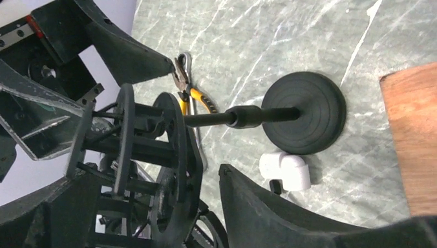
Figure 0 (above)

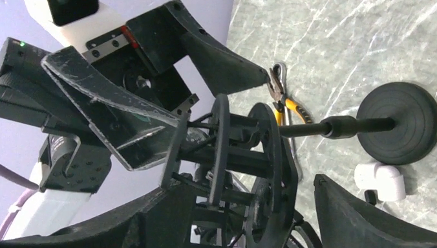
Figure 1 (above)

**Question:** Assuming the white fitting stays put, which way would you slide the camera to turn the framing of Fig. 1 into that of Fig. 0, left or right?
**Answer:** right

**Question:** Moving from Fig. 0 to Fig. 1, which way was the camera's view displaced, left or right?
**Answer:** left

